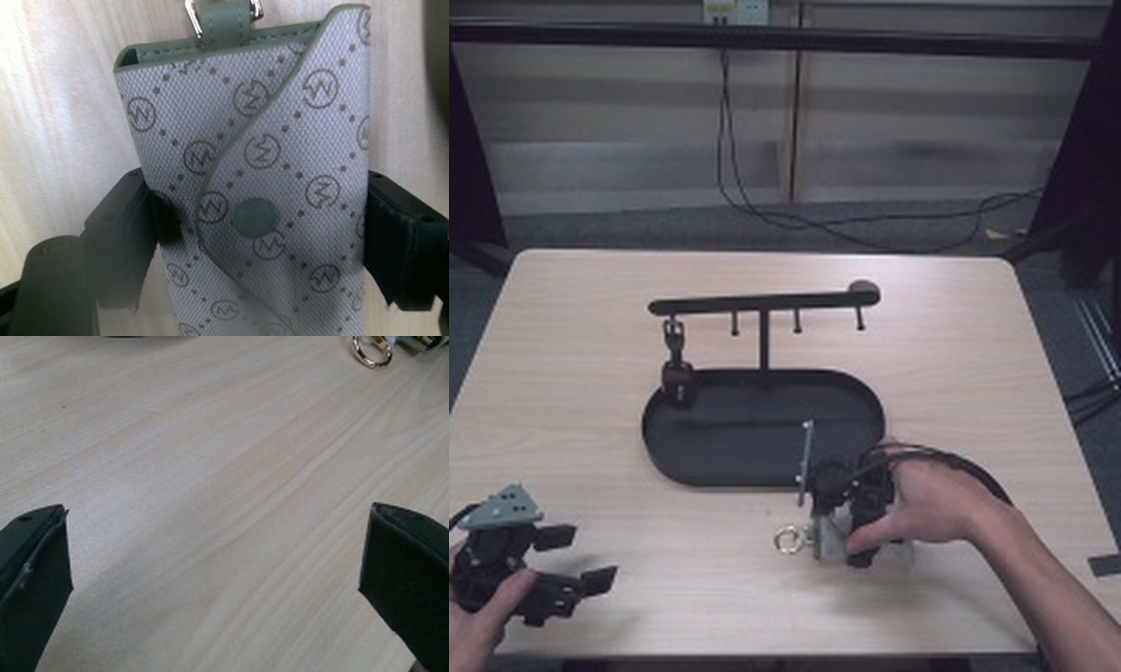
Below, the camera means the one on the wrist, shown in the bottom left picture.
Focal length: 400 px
depth at the spot at 237,425: 18.9 cm
depth at the spot at 429,612: 7.9 cm
depth at the spot at 222,661: 13.8 cm
depth at the spot at 219,503: 16.6 cm
depth at the spot at 290,578: 16.2 cm
depth at the spot at 294,436: 19.9 cm
camera range to the spot at 174,630: 13.6 cm
estimated 3D distance, the spot at 222,661 to the spot at 174,630: 2.0 cm
